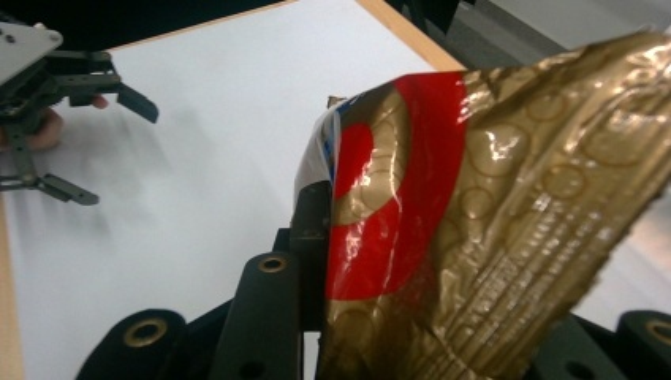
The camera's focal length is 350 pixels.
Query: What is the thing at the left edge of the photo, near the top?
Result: It is a robotic gripper with dark jointed fingers.
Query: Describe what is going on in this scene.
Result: A gripper in the foreground is holding up a crinkled gold and red packet over a white tabletop with a wooden edge. Another gripper is at the left, with part of a person's hand visible behind it.
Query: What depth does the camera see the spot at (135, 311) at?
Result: around 28.2 centimetres
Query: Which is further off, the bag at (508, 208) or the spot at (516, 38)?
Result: the spot at (516, 38)
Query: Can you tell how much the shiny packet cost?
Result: No, the photo doesn't show what it cost.
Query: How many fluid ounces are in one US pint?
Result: There are 16 US fluid ounces in one US pint.
